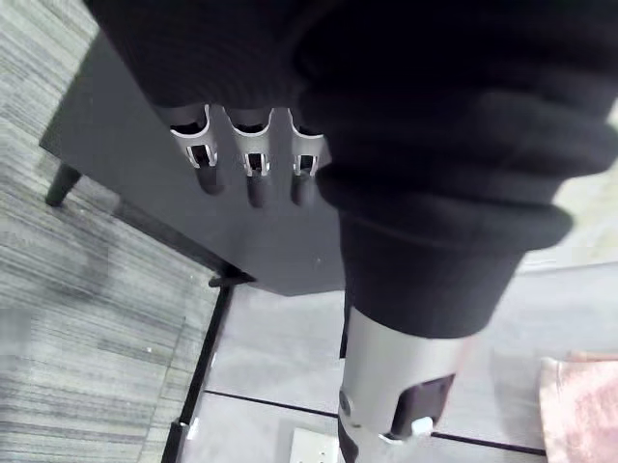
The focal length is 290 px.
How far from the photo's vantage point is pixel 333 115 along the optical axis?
55 mm

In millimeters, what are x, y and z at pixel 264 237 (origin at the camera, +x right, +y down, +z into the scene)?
(-97, -6, 526)

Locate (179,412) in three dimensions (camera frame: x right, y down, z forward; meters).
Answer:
(-0.364, 0.451, 0.770)

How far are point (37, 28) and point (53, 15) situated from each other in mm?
48

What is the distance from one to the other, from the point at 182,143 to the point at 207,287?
0.77 meters

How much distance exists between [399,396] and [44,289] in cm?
77.1

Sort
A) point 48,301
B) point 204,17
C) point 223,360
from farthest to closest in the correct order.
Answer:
point 223,360 > point 48,301 > point 204,17

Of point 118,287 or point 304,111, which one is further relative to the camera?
point 118,287

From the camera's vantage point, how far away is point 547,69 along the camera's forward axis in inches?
1.52

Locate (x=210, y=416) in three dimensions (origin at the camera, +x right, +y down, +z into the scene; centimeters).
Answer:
(-26.9, 44.2, 73.8)

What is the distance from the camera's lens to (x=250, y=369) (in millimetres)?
724

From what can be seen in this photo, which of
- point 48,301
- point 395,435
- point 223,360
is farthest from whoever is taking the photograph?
point 223,360

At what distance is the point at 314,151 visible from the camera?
14.5cm

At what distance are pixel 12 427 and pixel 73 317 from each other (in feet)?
0.71

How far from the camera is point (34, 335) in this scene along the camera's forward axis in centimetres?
56.9

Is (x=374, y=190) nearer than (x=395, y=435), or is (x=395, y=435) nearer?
(x=374, y=190)

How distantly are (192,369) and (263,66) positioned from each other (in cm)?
89.6

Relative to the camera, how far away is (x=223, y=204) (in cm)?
45.4

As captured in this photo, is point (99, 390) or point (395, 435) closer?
point (395, 435)

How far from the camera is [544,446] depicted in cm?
33.1

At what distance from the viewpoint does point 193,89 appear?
2.88 inches

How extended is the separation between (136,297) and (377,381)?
80.0 cm

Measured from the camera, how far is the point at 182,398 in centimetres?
77.6
